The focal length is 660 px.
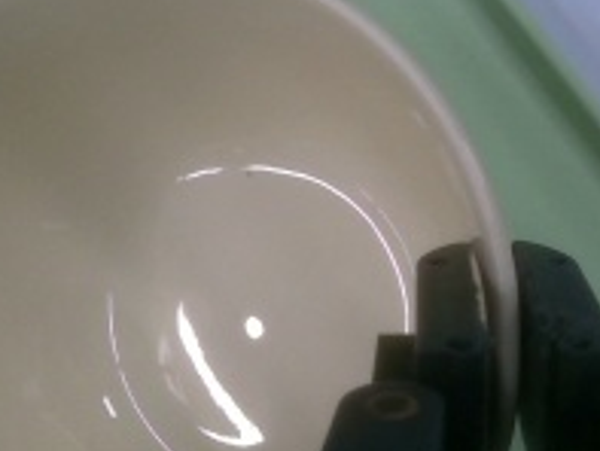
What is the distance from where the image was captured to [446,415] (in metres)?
0.071

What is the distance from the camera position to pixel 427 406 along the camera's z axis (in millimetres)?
67

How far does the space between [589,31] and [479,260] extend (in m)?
0.081

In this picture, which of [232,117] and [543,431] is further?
[232,117]

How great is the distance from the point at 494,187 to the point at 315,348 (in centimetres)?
5.2

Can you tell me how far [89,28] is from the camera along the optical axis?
0.118 meters

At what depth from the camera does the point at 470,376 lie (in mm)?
71

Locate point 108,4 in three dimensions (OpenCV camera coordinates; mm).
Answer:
(-29, -34, 112)

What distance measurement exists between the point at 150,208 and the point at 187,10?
53 millimetres

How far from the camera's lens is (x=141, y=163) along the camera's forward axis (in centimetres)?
14.7

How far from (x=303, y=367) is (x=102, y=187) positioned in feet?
0.186

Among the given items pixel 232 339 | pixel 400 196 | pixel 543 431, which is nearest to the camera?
pixel 543 431

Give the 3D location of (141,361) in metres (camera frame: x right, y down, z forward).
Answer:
(-0.034, 0.030, 0.155)

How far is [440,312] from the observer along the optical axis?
0.079m

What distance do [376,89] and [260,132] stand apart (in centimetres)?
3.7

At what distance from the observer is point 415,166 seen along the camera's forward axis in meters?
0.115

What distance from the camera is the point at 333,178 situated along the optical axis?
13.6 centimetres

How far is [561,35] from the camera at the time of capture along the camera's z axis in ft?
0.470

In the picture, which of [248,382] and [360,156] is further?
[248,382]

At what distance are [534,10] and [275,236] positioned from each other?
0.078 m

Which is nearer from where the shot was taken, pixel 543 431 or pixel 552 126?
pixel 543 431

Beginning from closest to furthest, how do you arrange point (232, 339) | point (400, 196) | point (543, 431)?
1. point (543, 431)
2. point (400, 196)
3. point (232, 339)

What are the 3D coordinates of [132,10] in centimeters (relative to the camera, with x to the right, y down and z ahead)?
(-2.6, -3.4, 11.3)
